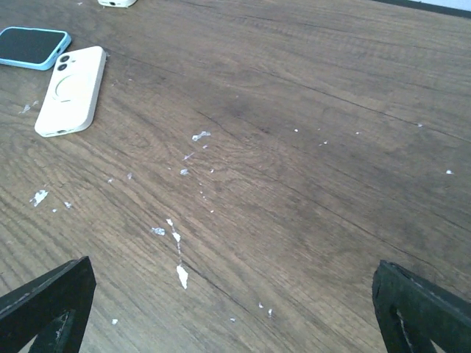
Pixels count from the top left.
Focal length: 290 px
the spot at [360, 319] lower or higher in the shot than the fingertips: lower
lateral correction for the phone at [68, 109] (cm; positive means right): -22.2
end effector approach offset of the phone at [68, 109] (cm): 29.8
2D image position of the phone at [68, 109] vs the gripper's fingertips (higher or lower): higher
